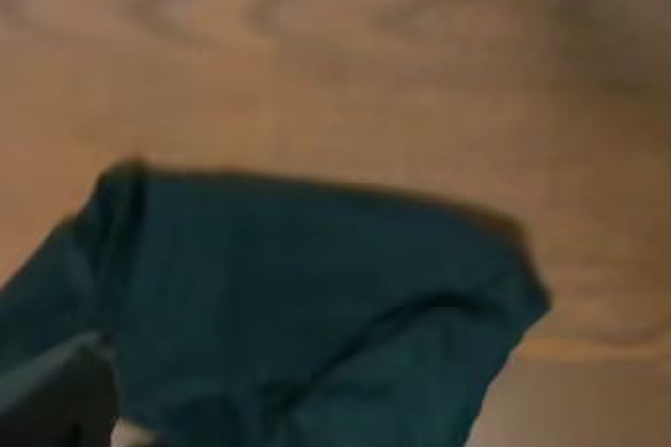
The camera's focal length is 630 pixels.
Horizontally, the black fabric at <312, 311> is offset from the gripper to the left.
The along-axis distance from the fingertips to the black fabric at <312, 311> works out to 273 millimeters.
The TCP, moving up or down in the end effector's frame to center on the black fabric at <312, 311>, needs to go 202 millimeters down.
